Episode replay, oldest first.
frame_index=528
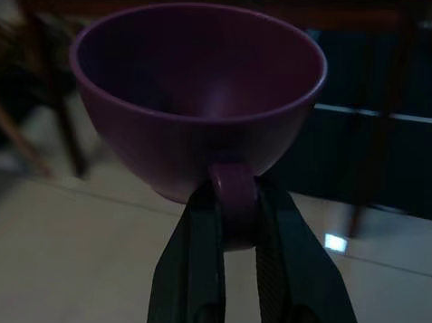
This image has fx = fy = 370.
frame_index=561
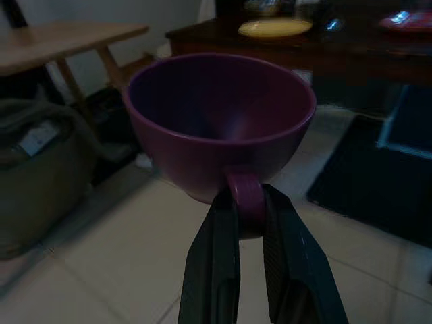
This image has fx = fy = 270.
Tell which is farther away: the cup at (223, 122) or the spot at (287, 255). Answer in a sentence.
My answer is the cup at (223, 122).
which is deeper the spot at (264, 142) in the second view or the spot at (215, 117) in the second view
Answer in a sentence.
The spot at (215, 117) in the second view is farther.
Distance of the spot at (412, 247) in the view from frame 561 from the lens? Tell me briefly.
Somewhere near 92.0cm.
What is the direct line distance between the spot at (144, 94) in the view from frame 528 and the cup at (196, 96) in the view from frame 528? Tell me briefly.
roughly 2.5cm
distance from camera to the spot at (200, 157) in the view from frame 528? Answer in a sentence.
I'd say 9.9cm.
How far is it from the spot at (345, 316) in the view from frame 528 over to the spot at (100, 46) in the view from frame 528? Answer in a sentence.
That's roughly 11.3cm.
